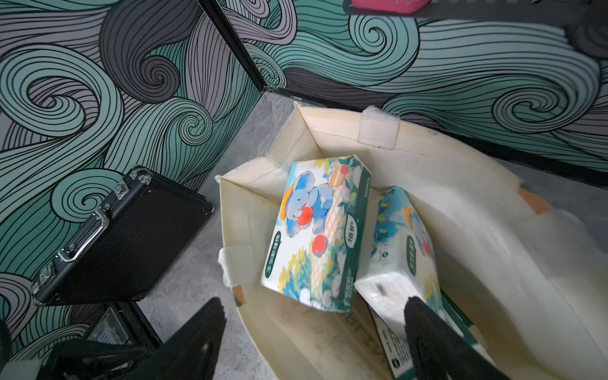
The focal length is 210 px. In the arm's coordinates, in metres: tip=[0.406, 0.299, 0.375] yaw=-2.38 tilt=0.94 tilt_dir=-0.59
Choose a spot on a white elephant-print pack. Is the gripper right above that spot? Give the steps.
White elephant-print pack: pixel (319, 226)
Going straight down, the gripper lands at: (346, 303)
Error right in the image: about -0.018 m
Error up in the image: about 0.062 m
Image right, in the arm's axes = (cos(yaw), sin(yaw)) = (cos(-2.38), sin(-2.38)) = (-0.724, -0.690)
Image up, in the arm's axes = (-sin(yaw), cos(yaw)) = (0.690, -0.724)
Move = error right * image right + error up * image up = -0.018 * (-0.724, -0.690) + 0.062 * (0.690, -0.724) = (0.056, -0.032) m
Goal = tip + move = (0.406, 0.299) + (0.056, -0.032) = (0.462, 0.267) m
Distance to move = sqrt(0.056^2 + (-0.032)^2) = 0.064 m
Lined up (within 0.02 m)? 0.064 >= 0.02, so no
